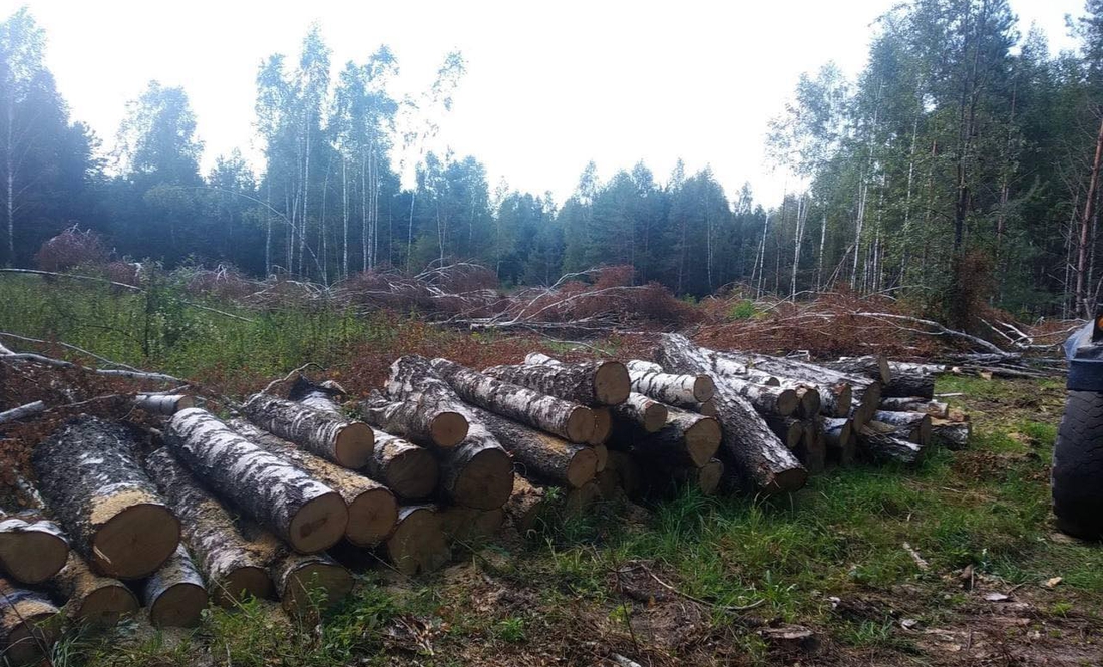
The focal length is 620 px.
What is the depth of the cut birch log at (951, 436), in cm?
591.4
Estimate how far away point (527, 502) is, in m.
3.943
